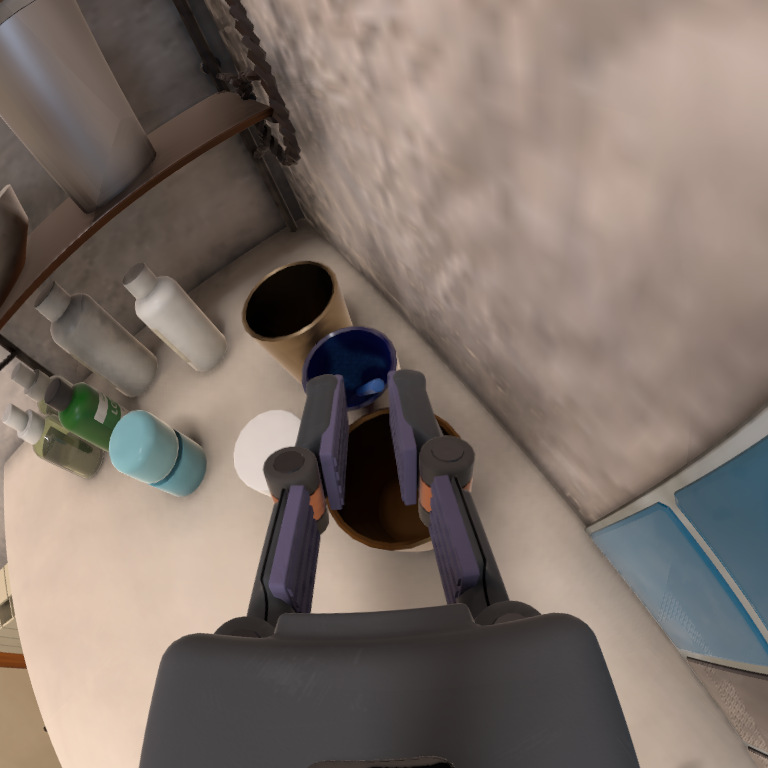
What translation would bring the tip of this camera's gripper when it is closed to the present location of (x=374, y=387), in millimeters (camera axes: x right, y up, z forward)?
(1, 12, 29)

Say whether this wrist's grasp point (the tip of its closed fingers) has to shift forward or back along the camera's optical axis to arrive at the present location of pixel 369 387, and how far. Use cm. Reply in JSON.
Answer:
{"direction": "forward", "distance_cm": 3.8}

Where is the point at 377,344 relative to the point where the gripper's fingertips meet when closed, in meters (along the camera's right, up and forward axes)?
(0.002, 0.036, 0.087)

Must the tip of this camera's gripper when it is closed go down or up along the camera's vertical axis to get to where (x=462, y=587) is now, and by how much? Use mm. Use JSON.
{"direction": "down", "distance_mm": 29}

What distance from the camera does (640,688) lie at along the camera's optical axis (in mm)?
138

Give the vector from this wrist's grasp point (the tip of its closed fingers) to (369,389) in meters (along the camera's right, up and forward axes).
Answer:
(-0.001, 0.011, 0.040)

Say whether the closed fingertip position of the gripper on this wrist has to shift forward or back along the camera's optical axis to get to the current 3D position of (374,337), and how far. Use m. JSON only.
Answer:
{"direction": "forward", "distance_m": 0.082}

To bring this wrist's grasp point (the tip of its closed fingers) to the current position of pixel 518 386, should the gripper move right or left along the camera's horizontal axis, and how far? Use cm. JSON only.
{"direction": "right", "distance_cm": 7.2}

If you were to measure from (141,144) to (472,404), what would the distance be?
26.5 cm

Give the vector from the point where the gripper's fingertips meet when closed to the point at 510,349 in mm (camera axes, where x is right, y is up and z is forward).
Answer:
(62, 29, 33)

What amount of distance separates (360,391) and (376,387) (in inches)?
2.45

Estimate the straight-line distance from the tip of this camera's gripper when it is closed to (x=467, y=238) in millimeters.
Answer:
80

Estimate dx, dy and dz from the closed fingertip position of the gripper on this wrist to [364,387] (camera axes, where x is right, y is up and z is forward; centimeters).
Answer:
(-0.4, 1.2, 6.2)

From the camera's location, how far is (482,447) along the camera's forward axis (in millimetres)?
233

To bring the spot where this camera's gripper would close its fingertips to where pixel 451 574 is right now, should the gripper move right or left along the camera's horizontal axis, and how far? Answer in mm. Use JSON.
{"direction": "right", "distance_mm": 20}

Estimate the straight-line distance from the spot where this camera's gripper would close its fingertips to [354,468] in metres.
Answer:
0.062

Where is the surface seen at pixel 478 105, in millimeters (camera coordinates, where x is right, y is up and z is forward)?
(26, 76, 86)

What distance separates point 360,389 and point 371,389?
2.21 inches

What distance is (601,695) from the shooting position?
3.5 centimetres

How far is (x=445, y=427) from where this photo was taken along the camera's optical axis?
0.165 metres
